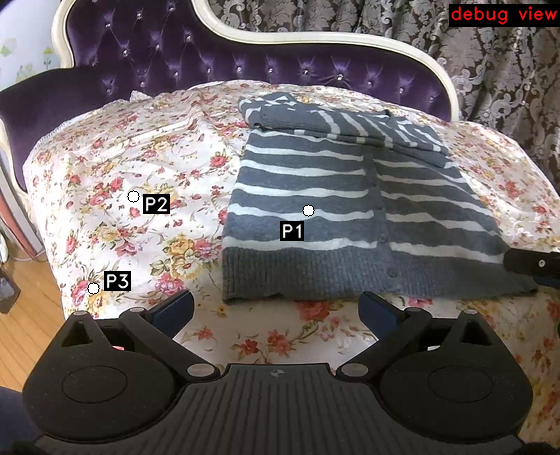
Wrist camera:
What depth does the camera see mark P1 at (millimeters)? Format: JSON {"answer_mm": 234}
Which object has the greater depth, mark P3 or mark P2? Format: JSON {"answer": "mark P2"}
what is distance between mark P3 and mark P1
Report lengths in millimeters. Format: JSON {"answer_mm": 200}
